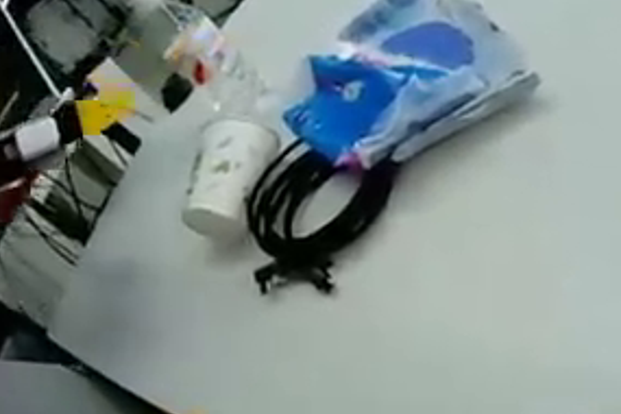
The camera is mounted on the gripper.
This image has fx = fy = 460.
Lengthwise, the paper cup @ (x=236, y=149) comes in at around 3.6 inches.
